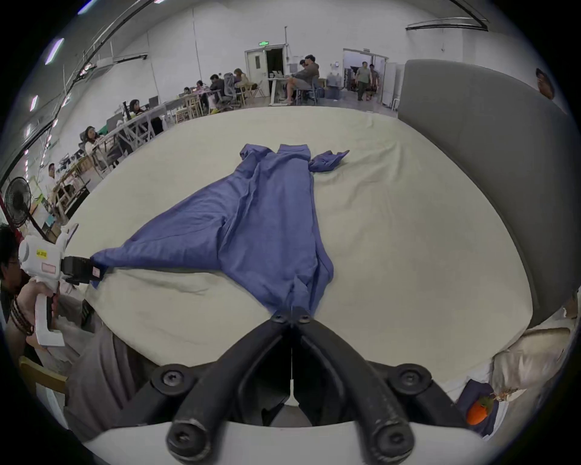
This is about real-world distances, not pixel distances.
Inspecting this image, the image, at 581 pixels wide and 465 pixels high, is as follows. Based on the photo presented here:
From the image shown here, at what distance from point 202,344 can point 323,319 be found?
0.500ft

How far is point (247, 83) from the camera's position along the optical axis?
3851 millimetres

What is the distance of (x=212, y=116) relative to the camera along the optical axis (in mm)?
1101

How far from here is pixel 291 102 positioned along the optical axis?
338.2cm

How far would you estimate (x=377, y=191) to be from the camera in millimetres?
339

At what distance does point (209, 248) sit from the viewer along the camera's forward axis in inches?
9.35

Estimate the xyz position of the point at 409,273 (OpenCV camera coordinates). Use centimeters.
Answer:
(17.8, 6.2, 21.3)

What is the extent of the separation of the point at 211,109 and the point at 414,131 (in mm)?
4889

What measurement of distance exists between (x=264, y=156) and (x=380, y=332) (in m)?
0.44

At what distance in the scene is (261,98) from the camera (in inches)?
189.43

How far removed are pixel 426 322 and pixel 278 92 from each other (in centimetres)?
498.7

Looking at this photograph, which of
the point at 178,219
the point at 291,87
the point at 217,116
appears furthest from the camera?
the point at 291,87

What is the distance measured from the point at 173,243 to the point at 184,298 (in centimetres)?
10.7

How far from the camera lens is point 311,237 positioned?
255 millimetres

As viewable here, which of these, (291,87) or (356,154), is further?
(291,87)

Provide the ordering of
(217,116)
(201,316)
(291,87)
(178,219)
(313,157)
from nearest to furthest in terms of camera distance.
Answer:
(201,316) < (178,219) < (313,157) < (217,116) < (291,87)

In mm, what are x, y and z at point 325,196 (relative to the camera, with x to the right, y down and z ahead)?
(69, -70, 328)

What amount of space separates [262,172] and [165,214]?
0.790ft

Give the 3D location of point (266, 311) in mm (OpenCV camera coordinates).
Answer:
(-29, 96, 194)

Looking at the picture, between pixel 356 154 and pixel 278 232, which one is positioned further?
pixel 356 154

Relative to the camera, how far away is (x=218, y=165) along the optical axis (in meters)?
0.45

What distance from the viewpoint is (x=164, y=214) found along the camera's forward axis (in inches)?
12.34

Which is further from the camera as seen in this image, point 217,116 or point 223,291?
point 217,116
